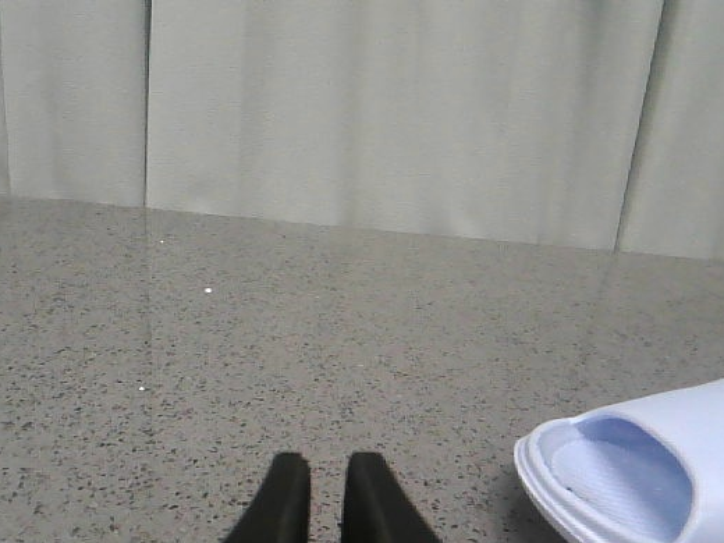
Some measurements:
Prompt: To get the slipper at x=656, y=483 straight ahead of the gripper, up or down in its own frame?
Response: Down.

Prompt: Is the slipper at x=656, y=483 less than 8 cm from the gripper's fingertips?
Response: No.

